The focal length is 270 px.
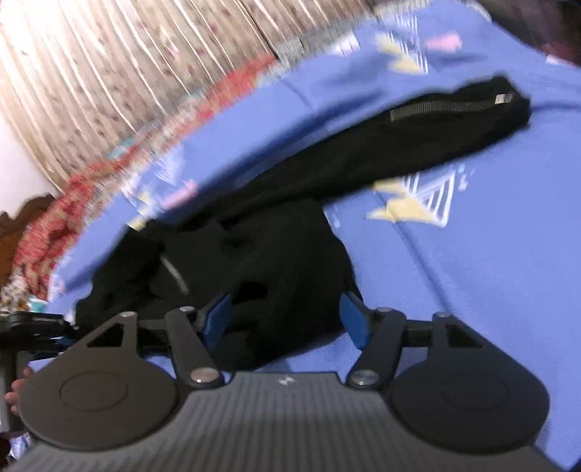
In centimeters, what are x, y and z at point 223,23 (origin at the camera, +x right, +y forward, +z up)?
(-27.6, 93.4, 96.3)

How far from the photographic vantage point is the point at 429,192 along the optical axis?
199 millimetres

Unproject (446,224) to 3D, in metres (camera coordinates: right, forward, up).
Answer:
(0.118, 0.170, 0.007)

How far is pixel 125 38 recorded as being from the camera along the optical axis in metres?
0.870

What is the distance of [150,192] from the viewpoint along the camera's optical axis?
1.791ft

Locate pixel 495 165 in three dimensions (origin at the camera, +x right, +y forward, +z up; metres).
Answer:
(0.181, 0.173, 0.059)

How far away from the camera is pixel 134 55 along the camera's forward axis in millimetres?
938

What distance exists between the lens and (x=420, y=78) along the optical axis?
35.9 centimetres

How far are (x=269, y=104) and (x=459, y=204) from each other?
415mm

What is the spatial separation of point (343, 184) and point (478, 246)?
5.41 inches

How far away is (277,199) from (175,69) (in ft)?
3.884

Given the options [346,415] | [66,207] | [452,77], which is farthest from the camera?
[66,207]

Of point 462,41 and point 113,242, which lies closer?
point 462,41

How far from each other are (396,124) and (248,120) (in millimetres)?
318

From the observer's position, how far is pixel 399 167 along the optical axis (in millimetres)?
228

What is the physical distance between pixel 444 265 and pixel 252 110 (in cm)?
46.4

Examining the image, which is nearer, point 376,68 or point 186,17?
point 376,68

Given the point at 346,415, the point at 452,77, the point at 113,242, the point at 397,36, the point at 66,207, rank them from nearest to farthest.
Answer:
the point at 346,415
the point at 452,77
the point at 397,36
the point at 113,242
the point at 66,207

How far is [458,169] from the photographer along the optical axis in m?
0.197

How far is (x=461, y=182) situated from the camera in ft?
0.612

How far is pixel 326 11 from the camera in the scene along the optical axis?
0.947 metres

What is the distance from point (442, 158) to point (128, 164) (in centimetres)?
80.2
